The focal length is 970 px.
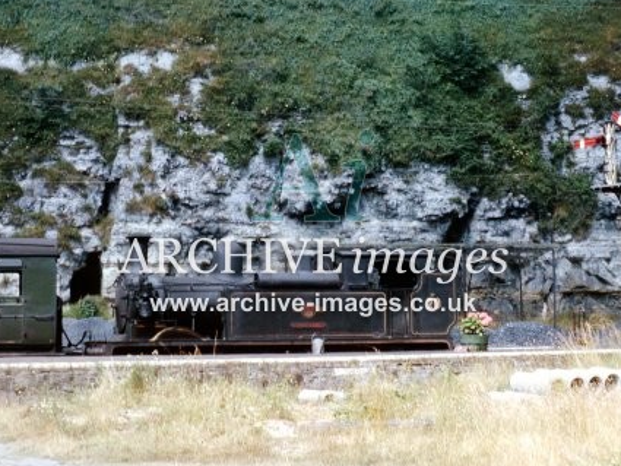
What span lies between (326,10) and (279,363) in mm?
27781

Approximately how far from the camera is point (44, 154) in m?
34.3

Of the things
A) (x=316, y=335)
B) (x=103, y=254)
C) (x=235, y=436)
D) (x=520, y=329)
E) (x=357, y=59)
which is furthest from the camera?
(x=357, y=59)

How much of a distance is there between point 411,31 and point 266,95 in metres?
8.04

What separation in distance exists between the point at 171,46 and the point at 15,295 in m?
21.1

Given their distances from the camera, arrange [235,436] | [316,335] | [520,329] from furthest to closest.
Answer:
[520,329] > [316,335] > [235,436]

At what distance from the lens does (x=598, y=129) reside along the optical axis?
37.4 meters

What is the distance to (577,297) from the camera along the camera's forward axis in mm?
33753

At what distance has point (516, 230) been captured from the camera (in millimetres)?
35057

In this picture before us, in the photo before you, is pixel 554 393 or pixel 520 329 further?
pixel 520 329

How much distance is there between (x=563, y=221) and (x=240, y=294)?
62.7ft

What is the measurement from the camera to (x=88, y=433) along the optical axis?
12.4 metres

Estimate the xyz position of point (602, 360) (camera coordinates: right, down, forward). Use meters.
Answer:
(4.90, 2.13, 16.27)

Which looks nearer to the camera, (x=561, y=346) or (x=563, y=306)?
(x=561, y=346)

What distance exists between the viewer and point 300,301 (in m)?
19.5

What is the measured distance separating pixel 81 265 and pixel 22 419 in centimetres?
1960

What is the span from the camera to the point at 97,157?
113ft

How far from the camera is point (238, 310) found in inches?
765

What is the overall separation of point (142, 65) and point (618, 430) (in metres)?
30.0

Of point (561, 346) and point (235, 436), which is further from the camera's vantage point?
point (561, 346)

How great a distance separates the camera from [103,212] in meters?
33.8

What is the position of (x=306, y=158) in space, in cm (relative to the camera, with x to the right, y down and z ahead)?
(-16, -269, 3505)

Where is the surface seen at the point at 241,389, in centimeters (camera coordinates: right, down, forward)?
(-105, 239, 1483)
